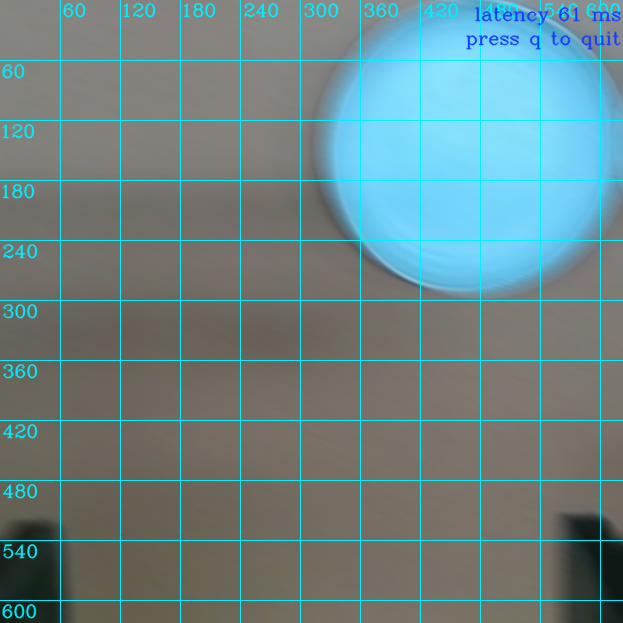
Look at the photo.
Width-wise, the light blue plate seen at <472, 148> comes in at 8.1 in.
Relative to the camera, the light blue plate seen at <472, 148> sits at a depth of 23.4 in.
